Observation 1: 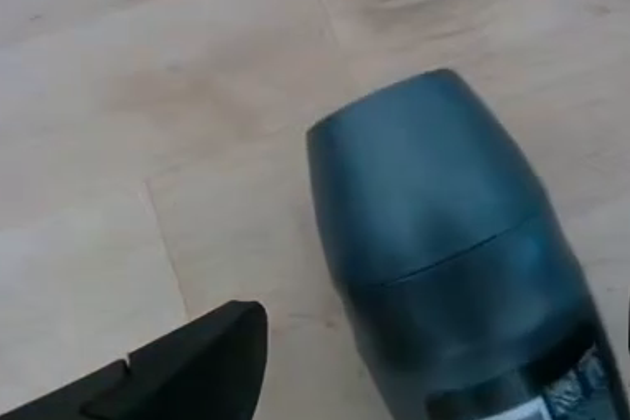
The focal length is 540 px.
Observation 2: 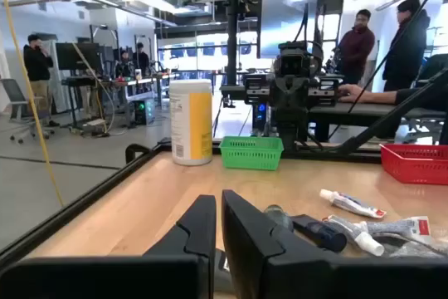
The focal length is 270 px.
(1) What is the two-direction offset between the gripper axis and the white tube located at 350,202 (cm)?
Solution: right: 26.3 centimeters / down: 18.1 centimeters
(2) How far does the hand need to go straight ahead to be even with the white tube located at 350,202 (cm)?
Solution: 30.6 centimeters
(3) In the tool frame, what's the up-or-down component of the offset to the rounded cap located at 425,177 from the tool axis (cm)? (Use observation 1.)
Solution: up: 3.3 centimeters
